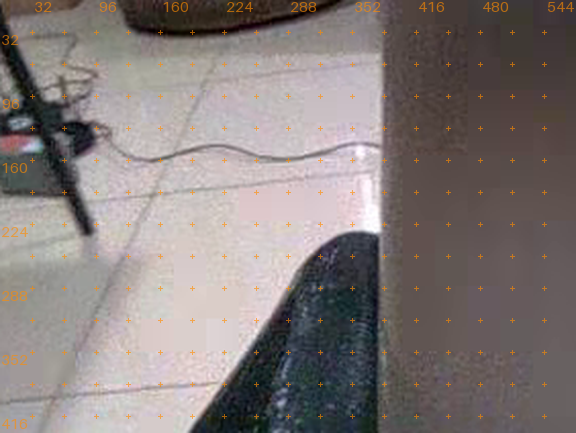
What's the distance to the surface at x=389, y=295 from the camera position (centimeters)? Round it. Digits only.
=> 6
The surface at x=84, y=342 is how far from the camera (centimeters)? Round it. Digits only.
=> 113
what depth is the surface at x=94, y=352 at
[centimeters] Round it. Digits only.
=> 111
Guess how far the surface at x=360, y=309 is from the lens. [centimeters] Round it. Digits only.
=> 7
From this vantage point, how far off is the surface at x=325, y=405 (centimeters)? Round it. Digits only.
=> 6
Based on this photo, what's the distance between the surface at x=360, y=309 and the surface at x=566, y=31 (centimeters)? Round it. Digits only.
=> 3
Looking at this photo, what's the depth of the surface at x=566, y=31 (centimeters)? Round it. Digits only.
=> 5
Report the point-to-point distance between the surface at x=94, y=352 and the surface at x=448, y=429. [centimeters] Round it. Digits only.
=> 110
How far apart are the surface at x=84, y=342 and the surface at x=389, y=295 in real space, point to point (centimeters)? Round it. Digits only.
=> 112
